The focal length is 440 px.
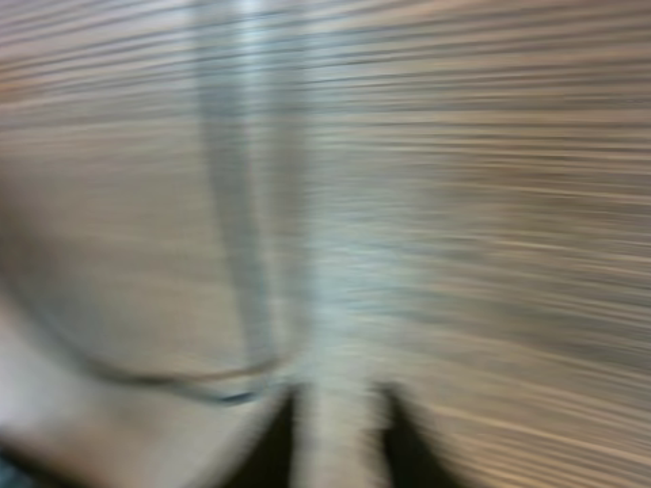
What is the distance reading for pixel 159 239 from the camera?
0.538 ft

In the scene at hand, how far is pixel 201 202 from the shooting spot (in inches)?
5.68

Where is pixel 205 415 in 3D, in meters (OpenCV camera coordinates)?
(-0.059, 0.085, 0.219)

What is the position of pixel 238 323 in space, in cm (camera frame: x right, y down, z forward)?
(-3.3, 3.0, 16.8)

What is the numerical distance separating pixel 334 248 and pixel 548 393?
7.3 cm

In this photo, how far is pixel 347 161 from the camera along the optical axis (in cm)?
11.2

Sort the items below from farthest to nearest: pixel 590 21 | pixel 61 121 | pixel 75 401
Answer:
pixel 75 401
pixel 61 121
pixel 590 21

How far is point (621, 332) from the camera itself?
0.10 metres

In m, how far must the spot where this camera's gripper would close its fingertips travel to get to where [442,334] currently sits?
0.04

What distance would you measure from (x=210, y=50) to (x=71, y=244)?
12.4 cm

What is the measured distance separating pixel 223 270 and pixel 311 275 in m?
0.04

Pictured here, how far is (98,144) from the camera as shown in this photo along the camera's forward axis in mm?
153

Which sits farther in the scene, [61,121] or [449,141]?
[61,121]

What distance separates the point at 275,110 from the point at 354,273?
0.05m

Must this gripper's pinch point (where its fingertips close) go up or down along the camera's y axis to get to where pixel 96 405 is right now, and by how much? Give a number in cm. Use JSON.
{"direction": "down", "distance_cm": 6.7}

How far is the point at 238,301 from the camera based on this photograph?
162mm

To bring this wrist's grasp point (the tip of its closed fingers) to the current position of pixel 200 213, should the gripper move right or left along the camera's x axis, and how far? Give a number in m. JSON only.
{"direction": "left", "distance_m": 0.045}

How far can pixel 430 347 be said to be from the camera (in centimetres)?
13.1

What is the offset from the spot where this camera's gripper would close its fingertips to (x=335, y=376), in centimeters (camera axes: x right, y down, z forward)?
(0.0, 1.3, 6.3)

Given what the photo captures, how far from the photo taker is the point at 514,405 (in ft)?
0.42

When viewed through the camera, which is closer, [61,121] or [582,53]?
[582,53]

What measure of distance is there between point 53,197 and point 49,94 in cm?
4.7

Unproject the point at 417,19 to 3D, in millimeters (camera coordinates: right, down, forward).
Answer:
(19, -46, 89)

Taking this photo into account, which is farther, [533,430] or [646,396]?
[533,430]

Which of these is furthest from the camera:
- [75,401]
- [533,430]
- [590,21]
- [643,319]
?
[75,401]

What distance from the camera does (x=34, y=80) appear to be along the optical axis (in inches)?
5.96

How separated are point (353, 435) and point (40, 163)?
6.37 inches
